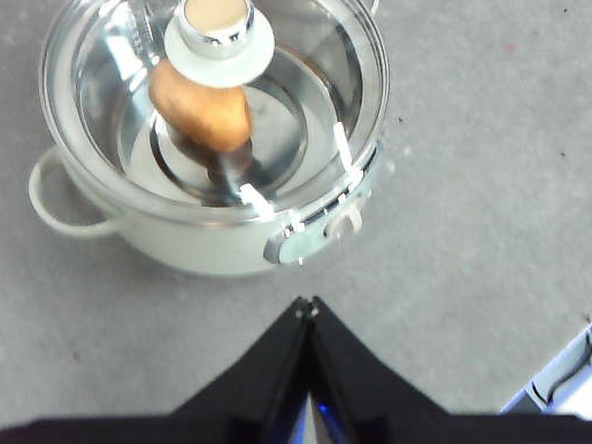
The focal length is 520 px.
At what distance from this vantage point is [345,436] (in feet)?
0.26

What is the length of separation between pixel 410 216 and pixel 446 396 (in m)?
0.16

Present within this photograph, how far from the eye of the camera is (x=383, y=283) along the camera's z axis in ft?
1.52

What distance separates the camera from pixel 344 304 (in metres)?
0.46

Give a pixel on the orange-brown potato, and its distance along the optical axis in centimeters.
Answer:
(204, 109), 38.9 centimeters

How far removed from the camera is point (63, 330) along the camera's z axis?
43.9cm

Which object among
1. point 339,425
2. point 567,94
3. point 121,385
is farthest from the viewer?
point 567,94

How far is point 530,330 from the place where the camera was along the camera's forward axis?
0.46m

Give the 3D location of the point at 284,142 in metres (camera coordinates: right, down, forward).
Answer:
(-0.011, -0.075, 0.485)

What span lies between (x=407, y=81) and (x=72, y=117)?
330 millimetres

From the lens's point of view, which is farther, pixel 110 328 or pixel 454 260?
pixel 454 260

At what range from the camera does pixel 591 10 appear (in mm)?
578

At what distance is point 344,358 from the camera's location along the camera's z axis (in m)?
0.10

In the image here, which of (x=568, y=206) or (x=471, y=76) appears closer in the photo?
(x=568, y=206)

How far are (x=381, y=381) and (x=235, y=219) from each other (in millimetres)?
252

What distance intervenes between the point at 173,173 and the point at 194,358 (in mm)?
154

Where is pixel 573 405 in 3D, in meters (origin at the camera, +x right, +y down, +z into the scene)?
(0.232, 0.153, 0.437)

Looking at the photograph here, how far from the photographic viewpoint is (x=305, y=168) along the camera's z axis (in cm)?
46.2
